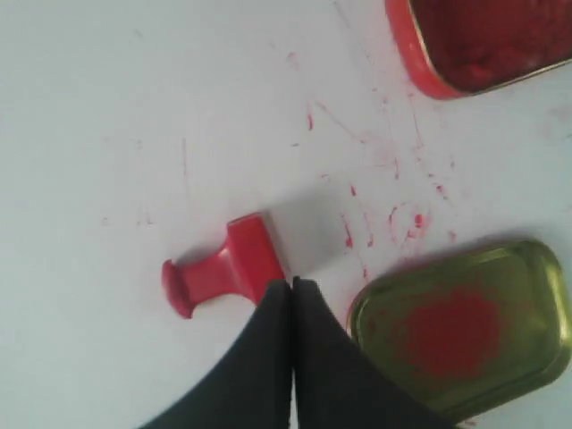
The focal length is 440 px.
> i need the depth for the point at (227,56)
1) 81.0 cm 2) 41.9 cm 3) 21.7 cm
3
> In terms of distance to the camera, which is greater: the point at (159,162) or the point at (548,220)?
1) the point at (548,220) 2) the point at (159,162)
1
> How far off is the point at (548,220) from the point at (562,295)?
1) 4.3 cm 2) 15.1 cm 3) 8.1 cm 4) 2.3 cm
1
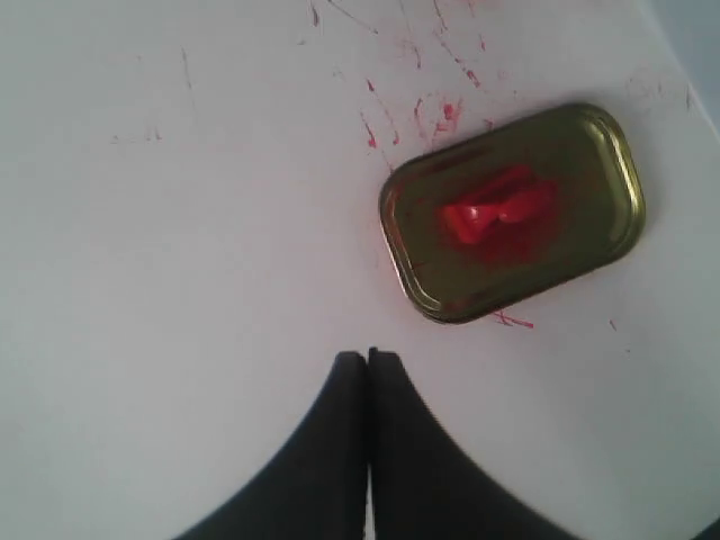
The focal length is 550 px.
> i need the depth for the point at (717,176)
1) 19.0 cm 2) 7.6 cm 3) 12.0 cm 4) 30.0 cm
4
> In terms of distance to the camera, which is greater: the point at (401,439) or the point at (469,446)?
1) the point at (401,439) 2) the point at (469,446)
2
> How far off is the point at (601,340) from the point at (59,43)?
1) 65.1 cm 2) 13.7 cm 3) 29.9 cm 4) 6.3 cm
3
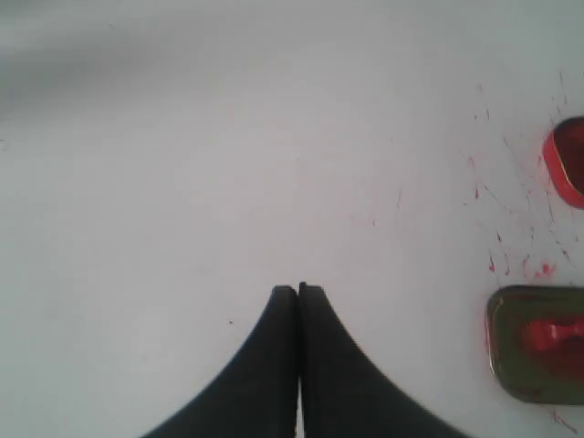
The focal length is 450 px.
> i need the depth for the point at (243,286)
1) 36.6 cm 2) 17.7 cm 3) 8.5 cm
1
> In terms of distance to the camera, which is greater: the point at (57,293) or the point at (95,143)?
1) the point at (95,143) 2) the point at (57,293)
1
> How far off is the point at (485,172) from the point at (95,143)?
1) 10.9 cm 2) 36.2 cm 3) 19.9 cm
2
